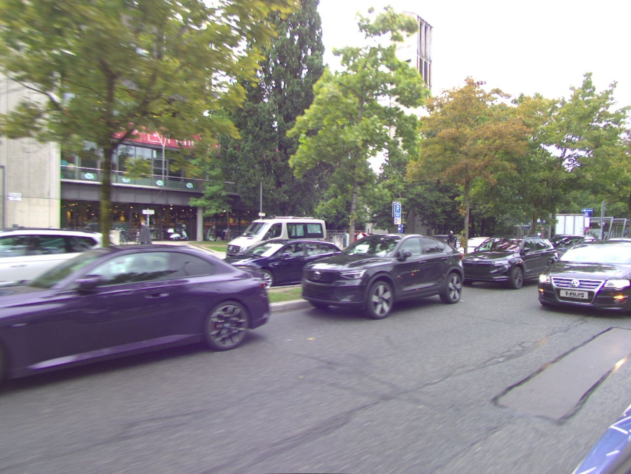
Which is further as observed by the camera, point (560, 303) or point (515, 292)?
point (515, 292)

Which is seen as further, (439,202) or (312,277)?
(439,202)

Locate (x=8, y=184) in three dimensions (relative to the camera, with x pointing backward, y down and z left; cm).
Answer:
(-2438, -320, 1941)

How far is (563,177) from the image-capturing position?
1735 centimetres

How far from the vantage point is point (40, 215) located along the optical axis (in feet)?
83.9

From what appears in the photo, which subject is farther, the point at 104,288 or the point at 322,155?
the point at 322,155

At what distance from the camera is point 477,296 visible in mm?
10102

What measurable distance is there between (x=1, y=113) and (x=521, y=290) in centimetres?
1226

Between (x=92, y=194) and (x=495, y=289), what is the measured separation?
92.4 feet

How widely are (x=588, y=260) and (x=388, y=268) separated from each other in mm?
4367

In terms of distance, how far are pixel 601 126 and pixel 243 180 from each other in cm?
2096

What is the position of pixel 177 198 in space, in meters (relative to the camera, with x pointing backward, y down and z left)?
(-33.06, -3.14, 11.73)

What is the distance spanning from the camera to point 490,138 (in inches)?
607

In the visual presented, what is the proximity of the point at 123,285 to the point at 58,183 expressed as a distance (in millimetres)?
27141

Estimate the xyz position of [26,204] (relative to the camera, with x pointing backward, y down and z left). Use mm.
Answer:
(-25066, -2046, 18749)

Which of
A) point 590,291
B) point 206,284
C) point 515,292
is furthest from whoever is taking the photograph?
point 515,292

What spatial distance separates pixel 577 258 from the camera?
28.7 feet

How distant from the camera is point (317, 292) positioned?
756 cm

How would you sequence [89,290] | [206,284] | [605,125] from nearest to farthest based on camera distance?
[89,290]
[206,284]
[605,125]

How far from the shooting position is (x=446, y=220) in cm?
5538

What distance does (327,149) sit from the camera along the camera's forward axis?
1036 centimetres

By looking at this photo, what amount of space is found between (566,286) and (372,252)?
4026 millimetres

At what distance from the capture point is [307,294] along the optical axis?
786cm
